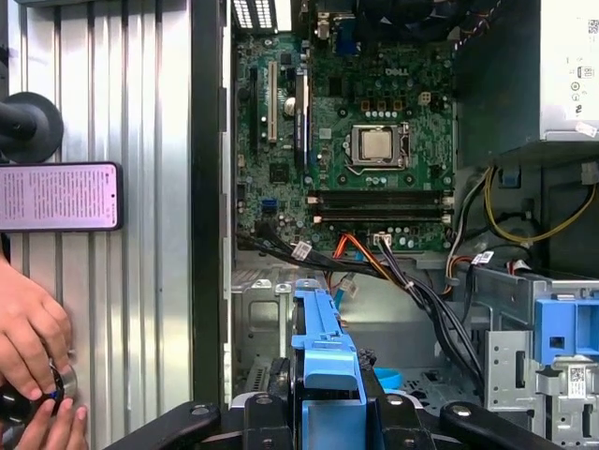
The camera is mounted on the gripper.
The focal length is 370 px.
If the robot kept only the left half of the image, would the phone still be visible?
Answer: yes
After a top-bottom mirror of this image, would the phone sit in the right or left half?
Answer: left
